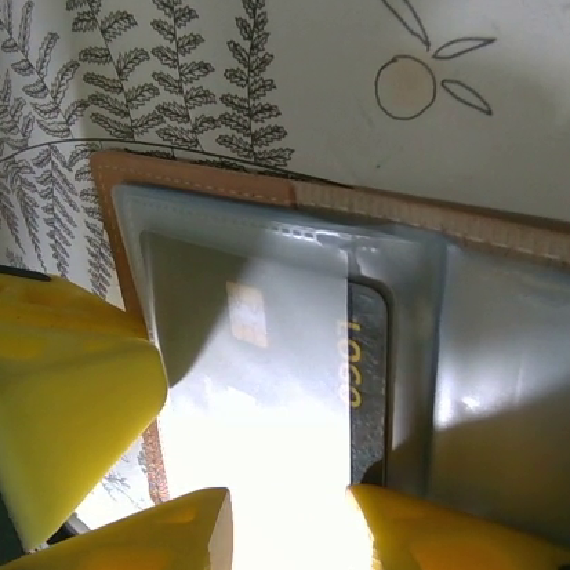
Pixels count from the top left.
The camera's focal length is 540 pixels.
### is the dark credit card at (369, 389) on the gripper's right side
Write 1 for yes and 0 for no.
1

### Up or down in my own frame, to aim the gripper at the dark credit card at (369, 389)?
up

